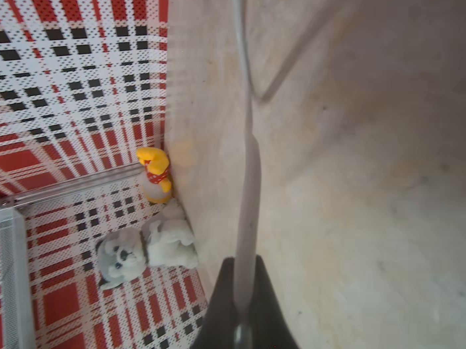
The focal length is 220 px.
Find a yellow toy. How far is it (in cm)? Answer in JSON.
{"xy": [156, 182], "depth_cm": 66.3}
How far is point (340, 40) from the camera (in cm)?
11.9
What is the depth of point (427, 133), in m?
0.094
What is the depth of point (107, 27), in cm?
39.9
